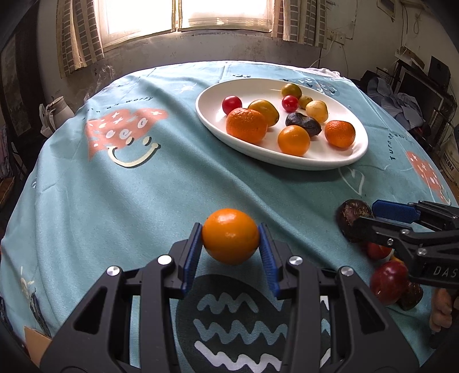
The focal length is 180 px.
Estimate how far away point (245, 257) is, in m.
0.10
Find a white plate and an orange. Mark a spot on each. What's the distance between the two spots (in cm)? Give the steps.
White plate: pixel (211, 104), depth ≈ 24.6 cm
Orange: pixel (230, 232), depth ≈ 10.2 cm
Difference across the image ≈ 14.9 cm
Depth difference = 24.6 - 10.2 = 14.4 cm
Straight-line distance = √(difference across the image² + depth difference²) = √(14.9² + 14.4²) = 20.7 cm
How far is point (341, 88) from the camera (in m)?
0.38
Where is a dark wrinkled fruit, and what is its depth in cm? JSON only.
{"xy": [352, 209], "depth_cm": 13.3}
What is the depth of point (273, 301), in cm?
10.2
